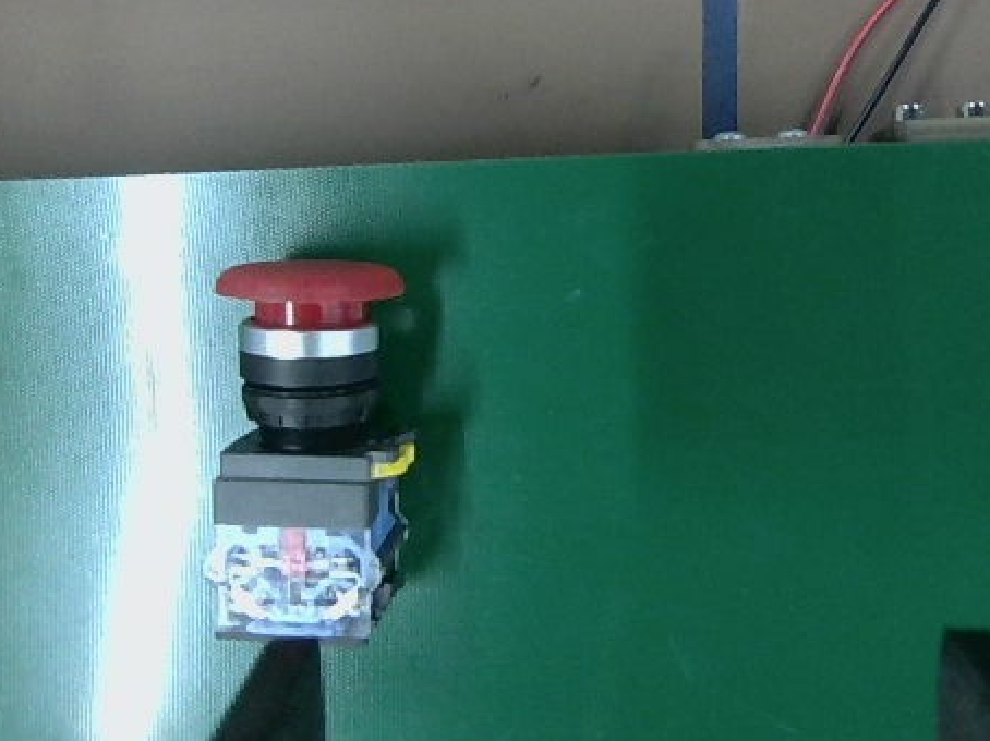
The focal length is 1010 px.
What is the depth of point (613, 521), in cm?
23.0
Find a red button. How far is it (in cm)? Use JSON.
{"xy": [299, 293], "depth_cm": 21.5}
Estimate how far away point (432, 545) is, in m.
0.23
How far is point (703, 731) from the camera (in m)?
0.23
